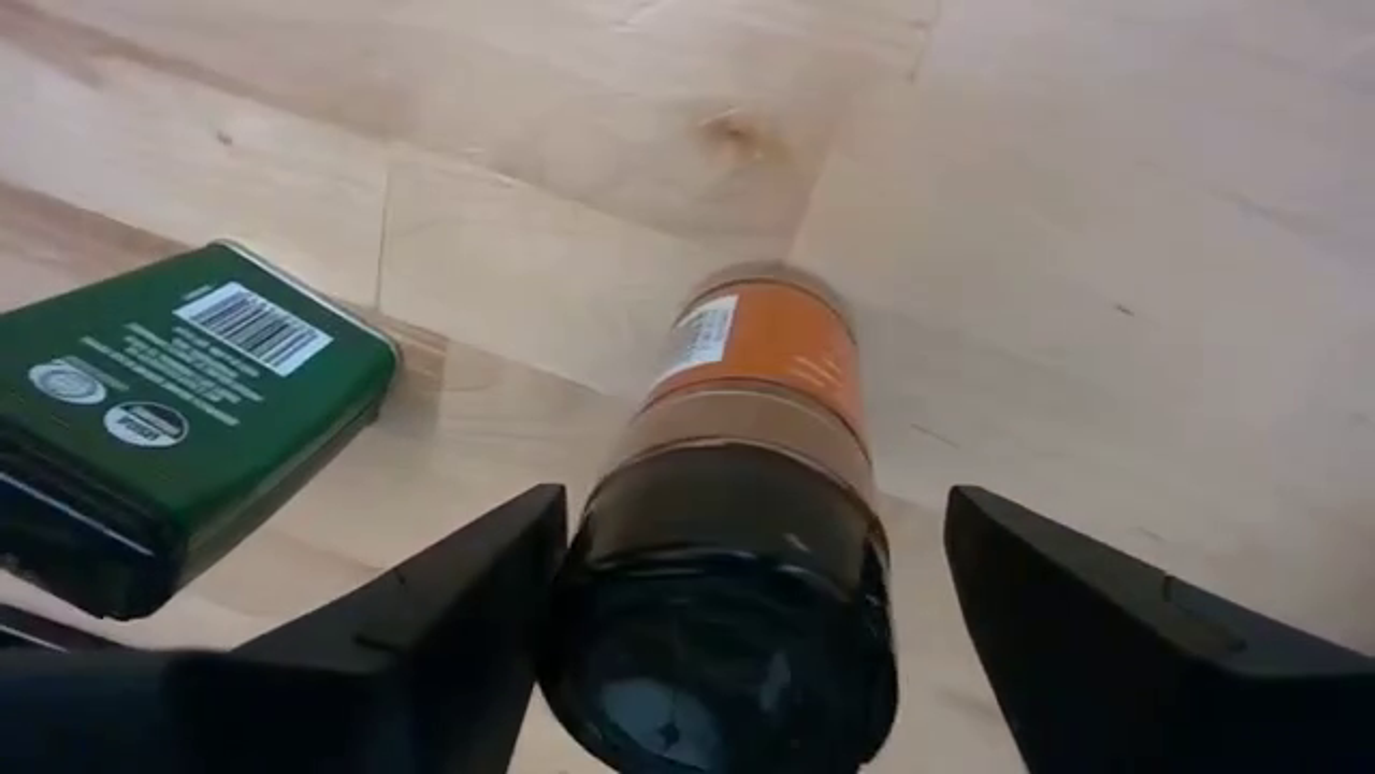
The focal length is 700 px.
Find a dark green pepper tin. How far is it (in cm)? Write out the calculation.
Position in the image: (183, 409)
Edge pixels: (52, 296), (261, 522)
Size in pixels = √((261 - 52)² + (522 - 296)²) = 308 px
True size ≈ 6.4 cm
Depth = focal length · true size / size in pixels = 700 · 6.4 / 308 = 14.5 cm
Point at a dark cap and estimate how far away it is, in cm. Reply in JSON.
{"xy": [742, 517], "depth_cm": 8.3}
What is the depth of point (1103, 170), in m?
0.143
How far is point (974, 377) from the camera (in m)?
0.168
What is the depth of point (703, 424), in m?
0.100
